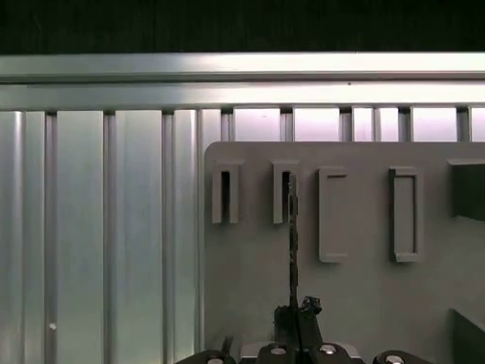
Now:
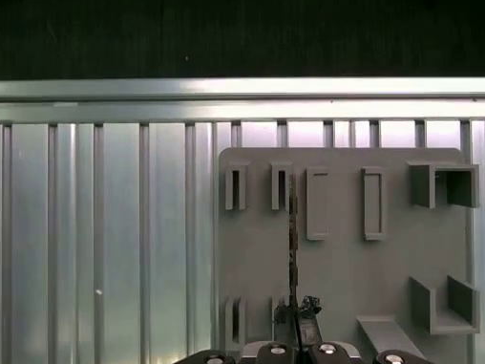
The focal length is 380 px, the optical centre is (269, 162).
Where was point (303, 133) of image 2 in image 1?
[313, 123]
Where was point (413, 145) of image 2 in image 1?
[455, 139]
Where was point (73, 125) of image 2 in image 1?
[18, 113]
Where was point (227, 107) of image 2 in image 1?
[216, 90]
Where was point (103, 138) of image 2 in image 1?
[57, 129]
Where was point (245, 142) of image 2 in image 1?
[239, 135]
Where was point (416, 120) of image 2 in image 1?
[458, 107]
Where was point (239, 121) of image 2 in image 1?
[231, 108]
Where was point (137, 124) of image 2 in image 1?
[100, 112]
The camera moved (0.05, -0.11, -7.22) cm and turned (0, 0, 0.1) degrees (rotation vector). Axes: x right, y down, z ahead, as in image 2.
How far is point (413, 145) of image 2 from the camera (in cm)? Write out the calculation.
Match in image 1: (455, 139)
Lens distortion: small
With the camera's turn undone = (455, 139) rotated by (0, 0, -0.1) degrees = (455, 139)
Disparity in x = 455 - 413 = 42 px
Pixels from centre = 455 - 269 = 186 px
Depth = (focal length · move right - pixels from centre · move ahead) / disparity = (380 · 0.05 - 186 · (-7.22)) / 42 = (19 - (-1342.92)) / 42 = 1361.92 / 42 = 32.4 cm
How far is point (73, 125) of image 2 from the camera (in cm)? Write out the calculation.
Match in image 1: (18, 113)
Lens distortion: small
With the camera's turn undone = (18, 113) rotated by (0, 0, -0.1) degrees = (18, 113)
Disparity in x = 18 - 73 = -55 px
Pixels from centre = 18 - 269 = -251 px
Depth = (focal length · move right - pixels from centre · move ahead) / disparity = (380 · 0.05 - (-251) · (-7.22)) / (-55) = (19 - 1812.22) / (-55) = -1793.22 / (-55) = 32.6 cm
